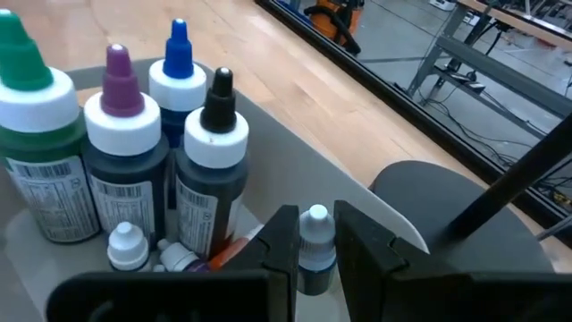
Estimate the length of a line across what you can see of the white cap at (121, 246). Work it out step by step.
True span ≈ 1.8 cm
Endpoints: (108, 246), (147, 246)
Span in the image = 147 − 108 = 39 px
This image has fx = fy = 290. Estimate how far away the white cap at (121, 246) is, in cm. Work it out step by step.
Depth = focal length × true span ÷ span in the image = 290 × 1.8 ÷ 39 = 13.4 cm
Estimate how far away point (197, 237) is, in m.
0.165
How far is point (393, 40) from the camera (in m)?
3.520
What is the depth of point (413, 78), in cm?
282.6
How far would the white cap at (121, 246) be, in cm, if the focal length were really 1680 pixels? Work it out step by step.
Depth = focal length × true span ÷ span in the image = 1680 × 1.8 ÷ 39 = 77.5 cm
